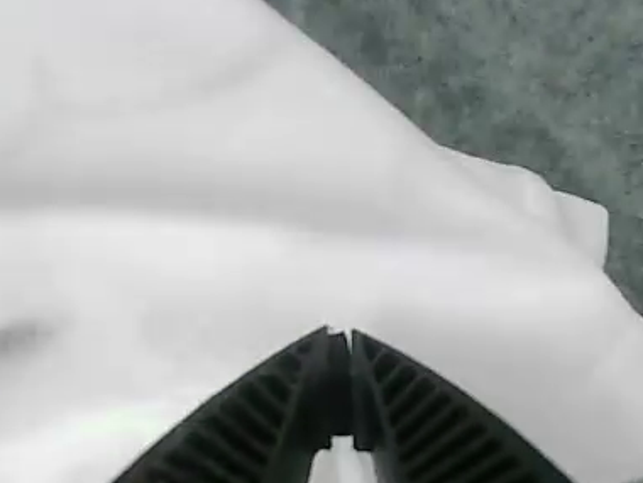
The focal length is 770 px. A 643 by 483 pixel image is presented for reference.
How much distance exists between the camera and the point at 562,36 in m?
0.15

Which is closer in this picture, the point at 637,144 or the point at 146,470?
the point at 146,470

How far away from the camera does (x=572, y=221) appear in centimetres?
15.9

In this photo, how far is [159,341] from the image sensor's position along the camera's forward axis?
154 mm

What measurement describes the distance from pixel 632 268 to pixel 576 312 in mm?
30

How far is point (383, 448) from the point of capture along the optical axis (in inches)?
4.13

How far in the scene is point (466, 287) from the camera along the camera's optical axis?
0.15 m

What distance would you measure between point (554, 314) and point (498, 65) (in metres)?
0.05

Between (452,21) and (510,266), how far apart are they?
0.166 ft

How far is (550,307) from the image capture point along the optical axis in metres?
0.14

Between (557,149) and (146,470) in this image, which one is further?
(557,149)

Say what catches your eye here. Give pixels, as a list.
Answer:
- white shirt (117, 158)

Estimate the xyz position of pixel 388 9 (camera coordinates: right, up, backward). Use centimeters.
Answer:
(1.3, 4.6, -15.2)

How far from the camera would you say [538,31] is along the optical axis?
15.3 centimetres

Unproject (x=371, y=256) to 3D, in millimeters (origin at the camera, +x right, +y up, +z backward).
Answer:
(10, -3, -149)

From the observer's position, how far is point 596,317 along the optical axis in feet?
0.47

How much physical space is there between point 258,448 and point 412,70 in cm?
8.6
